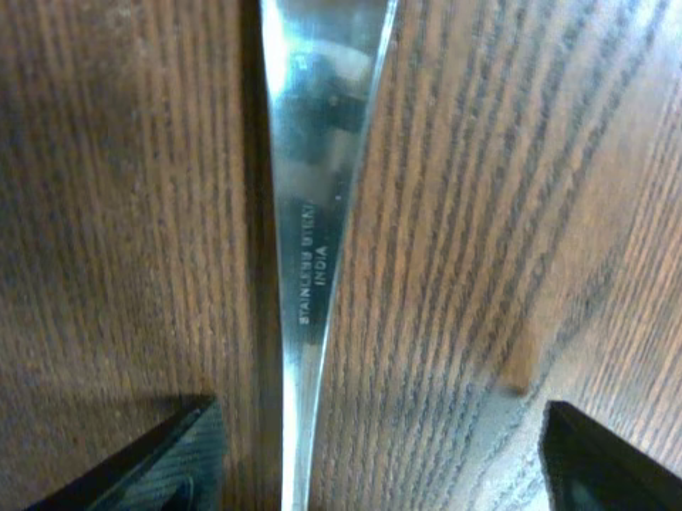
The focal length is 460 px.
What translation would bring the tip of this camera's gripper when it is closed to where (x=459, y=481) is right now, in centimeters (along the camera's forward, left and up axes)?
(1.4, -2.1, -2.0)

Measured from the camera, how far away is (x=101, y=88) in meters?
0.07

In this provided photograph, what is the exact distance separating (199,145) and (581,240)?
7.0 centimetres

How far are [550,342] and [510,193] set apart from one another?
1.37 inches

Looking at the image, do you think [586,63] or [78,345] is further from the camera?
[78,345]

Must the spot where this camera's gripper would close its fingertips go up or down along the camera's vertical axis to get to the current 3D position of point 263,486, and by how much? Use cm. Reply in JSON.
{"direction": "down", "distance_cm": 1.9}

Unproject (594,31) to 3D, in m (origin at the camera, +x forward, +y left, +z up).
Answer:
(0.069, -0.040, 0.035)

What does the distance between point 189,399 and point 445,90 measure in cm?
7.8

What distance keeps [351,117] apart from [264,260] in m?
0.03

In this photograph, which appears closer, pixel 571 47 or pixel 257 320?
pixel 571 47

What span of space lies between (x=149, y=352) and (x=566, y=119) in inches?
3.47

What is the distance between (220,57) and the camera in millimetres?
71

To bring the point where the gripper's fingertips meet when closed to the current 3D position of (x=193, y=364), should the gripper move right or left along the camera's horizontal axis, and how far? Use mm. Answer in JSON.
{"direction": "left", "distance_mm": 36}

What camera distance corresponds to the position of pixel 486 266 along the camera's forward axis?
86mm

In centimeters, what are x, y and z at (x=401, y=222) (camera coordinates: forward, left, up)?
(8.2, -1.1, 0.6)

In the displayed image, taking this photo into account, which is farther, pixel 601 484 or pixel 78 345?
pixel 78 345

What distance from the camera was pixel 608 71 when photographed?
0.07 meters

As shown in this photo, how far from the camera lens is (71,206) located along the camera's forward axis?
0.08m

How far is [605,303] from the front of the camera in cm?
8.9

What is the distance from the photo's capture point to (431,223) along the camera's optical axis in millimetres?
82

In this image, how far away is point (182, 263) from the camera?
8.5 centimetres

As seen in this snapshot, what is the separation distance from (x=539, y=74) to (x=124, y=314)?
3.35 inches

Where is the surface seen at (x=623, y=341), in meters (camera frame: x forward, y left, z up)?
(0.093, -0.060, -0.018)

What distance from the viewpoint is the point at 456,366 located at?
0.10m

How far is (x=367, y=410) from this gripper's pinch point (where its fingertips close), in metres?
0.006
